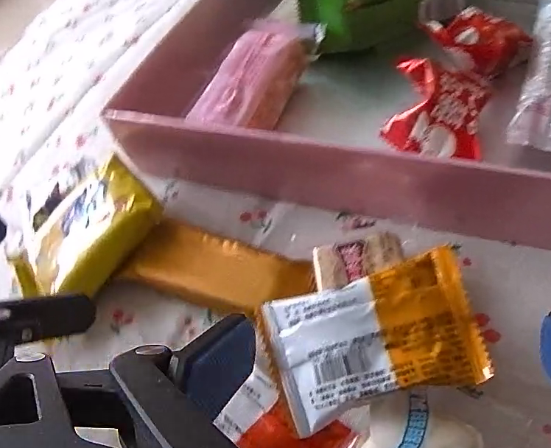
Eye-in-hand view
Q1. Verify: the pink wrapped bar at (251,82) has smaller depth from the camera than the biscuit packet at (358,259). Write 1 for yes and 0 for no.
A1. 0

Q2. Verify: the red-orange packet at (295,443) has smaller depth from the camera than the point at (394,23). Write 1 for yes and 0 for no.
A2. 1

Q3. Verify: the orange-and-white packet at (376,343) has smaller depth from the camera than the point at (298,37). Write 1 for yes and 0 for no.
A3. 1

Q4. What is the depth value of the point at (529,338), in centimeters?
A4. 18.8

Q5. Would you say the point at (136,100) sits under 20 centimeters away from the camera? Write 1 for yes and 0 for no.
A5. 0

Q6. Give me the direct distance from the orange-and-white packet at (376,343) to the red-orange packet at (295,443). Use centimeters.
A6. 4.7

